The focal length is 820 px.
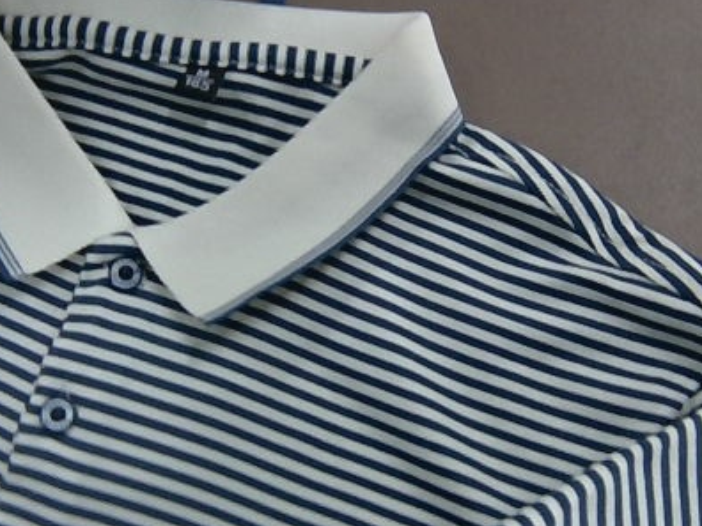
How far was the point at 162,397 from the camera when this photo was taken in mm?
261

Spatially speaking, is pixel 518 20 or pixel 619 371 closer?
pixel 619 371

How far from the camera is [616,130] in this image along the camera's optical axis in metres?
0.28

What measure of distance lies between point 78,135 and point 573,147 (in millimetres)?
174

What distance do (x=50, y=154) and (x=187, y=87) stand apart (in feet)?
0.17

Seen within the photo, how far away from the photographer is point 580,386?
0.26 m

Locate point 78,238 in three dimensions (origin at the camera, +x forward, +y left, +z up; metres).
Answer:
(0.274, 0.091, 0.008)

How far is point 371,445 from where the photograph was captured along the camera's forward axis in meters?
0.26

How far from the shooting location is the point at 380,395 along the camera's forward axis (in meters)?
0.26

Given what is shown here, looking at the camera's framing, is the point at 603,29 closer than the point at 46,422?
No

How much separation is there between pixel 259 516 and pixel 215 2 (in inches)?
7.03

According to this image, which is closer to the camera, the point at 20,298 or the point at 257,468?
the point at 257,468

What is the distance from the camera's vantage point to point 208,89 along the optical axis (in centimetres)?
28.6

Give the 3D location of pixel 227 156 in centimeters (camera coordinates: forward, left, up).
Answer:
(28.8, 4.3, 3.7)

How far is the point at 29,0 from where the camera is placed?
29.4 centimetres

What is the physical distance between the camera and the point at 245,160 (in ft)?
0.94

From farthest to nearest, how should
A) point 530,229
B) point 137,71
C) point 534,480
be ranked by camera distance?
point 137,71, point 530,229, point 534,480

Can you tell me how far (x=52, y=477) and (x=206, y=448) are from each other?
4.8 cm

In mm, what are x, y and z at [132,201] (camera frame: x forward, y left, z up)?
(285, 76, 21)

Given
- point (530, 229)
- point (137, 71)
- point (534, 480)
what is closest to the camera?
point (534, 480)

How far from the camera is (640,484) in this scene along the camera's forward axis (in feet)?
0.70

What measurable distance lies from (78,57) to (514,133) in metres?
0.16

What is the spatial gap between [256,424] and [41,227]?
0.322 ft
